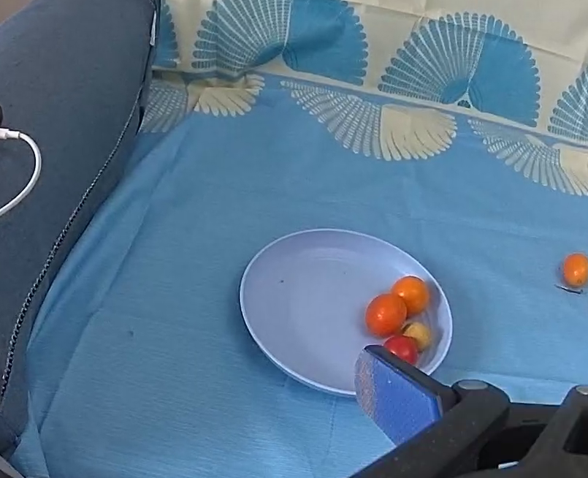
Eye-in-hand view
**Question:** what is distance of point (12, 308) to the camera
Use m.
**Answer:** 0.374m

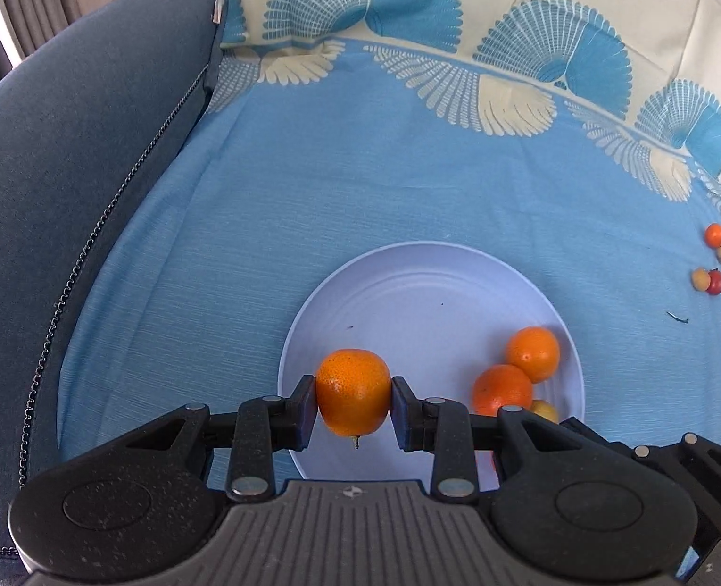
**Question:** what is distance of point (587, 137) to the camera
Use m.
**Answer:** 0.365m

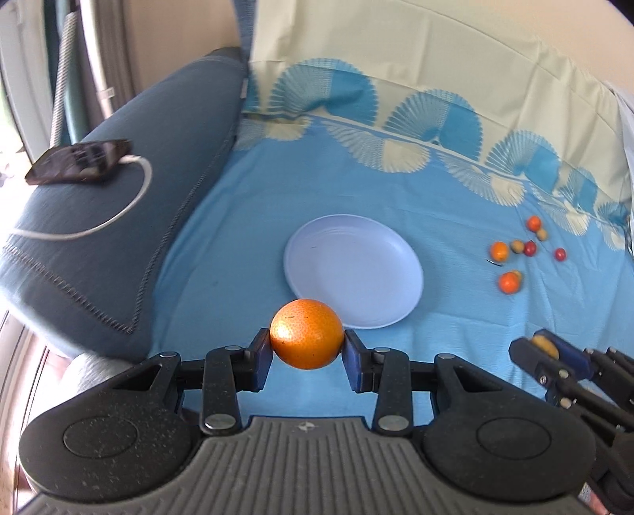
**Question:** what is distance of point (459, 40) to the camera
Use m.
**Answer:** 0.472m

